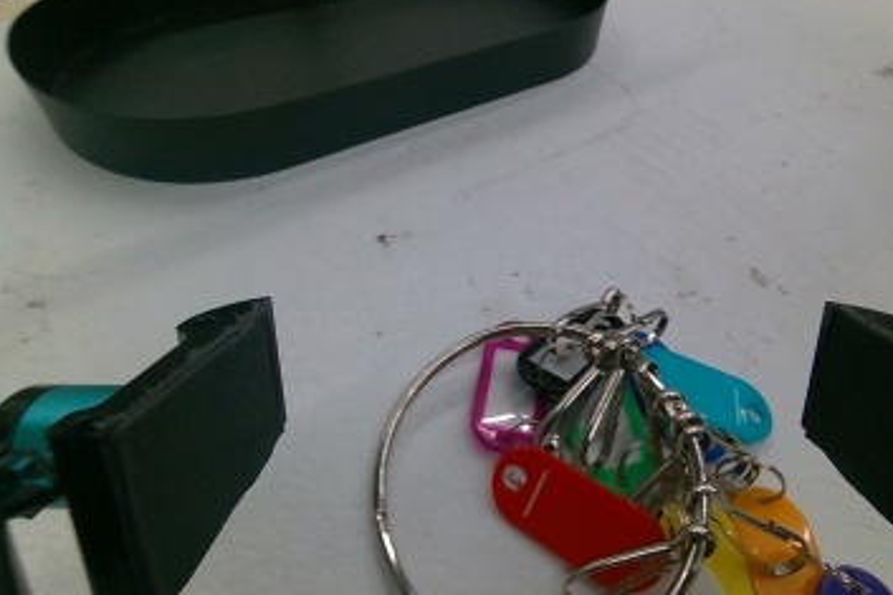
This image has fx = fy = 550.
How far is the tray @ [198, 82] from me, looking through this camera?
Approximately 264 mm.

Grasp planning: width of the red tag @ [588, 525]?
Approximately 21 mm.

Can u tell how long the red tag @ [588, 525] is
Approximately 39 mm.

